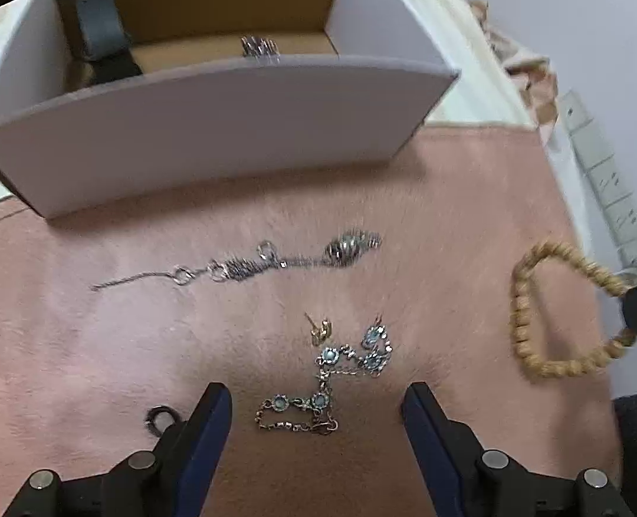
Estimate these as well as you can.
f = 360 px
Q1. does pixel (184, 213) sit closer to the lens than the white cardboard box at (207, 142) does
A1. no

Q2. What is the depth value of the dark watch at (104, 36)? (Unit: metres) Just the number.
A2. 0.119

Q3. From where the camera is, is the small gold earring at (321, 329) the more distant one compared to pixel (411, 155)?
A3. no

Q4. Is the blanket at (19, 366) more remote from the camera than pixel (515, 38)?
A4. no

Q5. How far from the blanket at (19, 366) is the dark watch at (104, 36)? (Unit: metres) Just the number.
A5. 0.150

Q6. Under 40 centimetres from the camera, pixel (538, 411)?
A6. yes

